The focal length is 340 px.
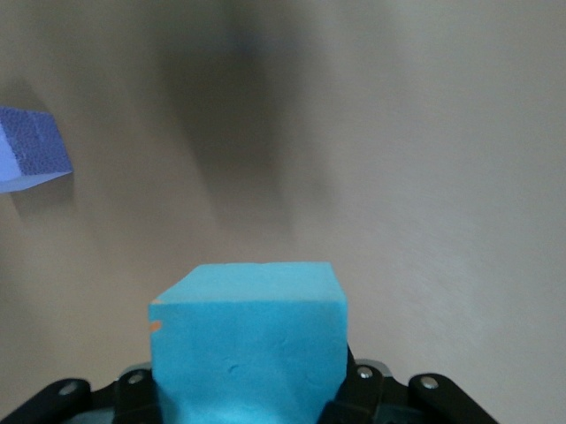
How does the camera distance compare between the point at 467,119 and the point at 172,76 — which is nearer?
the point at 467,119

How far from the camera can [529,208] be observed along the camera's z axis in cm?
26.7

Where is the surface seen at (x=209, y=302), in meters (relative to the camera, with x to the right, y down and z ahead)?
(-0.022, 0.026, 0.099)

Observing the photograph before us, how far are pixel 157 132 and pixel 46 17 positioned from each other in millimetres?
144

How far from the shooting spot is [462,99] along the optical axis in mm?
261

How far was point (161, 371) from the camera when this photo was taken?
0.337ft

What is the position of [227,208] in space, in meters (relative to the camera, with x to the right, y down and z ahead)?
(-0.052, -0.004, 0.310)

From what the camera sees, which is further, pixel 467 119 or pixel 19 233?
pixel 19 233

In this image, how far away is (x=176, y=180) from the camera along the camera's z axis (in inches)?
12.32

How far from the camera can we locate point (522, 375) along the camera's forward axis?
0.293 m

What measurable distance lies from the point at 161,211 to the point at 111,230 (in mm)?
59

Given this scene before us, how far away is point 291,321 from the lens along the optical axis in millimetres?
99

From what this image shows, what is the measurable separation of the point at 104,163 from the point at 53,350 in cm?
22.4

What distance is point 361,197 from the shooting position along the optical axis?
288 millimetres

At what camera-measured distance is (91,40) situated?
302mm

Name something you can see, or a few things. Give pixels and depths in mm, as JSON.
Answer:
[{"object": "light blue block", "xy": [248, 344], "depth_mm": 99}, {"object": "purple block", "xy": [31, 149], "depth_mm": 290}]

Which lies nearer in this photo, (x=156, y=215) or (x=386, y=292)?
(x=386, y=292)

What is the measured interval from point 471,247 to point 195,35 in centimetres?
29.0
